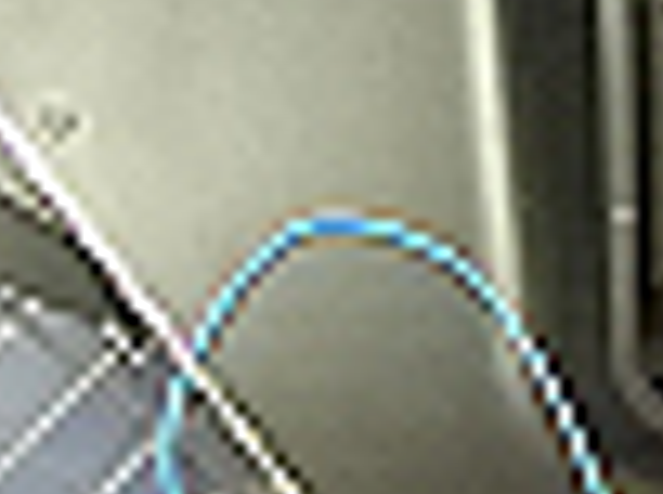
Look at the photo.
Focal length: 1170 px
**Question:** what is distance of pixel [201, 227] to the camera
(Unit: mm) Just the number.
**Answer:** 392

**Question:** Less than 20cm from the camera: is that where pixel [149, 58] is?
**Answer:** no

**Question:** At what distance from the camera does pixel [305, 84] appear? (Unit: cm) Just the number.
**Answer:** 40.3

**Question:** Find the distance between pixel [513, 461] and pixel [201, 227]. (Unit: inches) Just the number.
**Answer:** 5.2

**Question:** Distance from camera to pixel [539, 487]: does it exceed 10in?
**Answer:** yes

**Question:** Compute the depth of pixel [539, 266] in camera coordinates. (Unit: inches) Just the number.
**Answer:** 15.9

